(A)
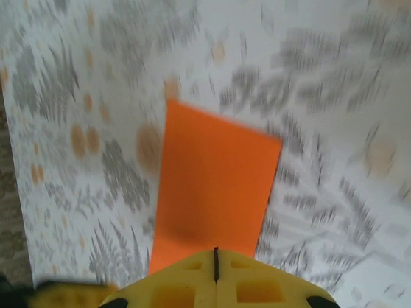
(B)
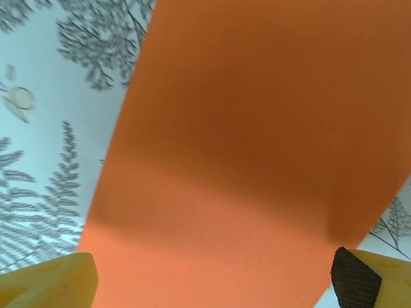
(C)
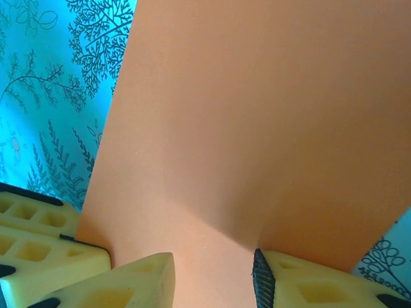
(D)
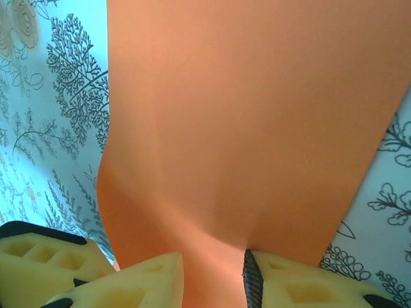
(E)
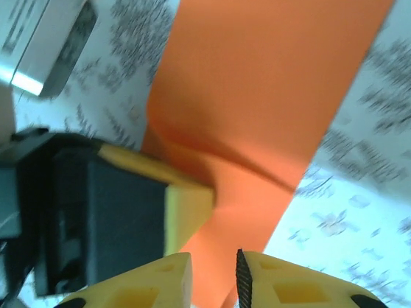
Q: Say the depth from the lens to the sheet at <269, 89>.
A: 13.3cm
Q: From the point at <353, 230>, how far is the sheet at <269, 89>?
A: 7.3cm
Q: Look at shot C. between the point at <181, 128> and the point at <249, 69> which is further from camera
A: the point at <181, 128>
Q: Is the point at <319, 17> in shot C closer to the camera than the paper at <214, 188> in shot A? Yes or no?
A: yes
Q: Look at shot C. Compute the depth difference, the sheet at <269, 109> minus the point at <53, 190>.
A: -11.8cm
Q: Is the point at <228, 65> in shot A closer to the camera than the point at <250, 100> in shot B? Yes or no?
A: no
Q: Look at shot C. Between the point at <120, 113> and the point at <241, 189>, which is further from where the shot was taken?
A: the point at <120, 113>
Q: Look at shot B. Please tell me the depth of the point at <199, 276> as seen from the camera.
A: 11.4cm
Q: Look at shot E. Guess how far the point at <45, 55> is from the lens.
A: 10.4cm
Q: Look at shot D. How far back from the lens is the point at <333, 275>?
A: 7.0cm
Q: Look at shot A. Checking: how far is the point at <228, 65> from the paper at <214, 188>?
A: 7.4cm
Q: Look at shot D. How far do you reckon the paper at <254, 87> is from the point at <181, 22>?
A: 3.0cm
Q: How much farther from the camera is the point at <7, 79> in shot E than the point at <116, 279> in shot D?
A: 3.2cm
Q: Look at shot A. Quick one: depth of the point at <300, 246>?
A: 14.3cm
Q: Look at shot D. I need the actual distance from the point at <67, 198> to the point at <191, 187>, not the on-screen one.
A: 12.0cm
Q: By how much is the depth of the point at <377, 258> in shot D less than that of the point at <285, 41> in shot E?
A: 6.1cm
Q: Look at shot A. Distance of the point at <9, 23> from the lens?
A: 47.2cm
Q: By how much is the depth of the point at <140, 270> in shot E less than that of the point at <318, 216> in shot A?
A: 5.8cm
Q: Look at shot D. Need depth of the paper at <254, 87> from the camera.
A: 7.2cm
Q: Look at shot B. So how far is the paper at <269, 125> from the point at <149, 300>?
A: 8.8cm
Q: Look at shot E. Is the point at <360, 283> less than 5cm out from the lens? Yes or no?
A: no
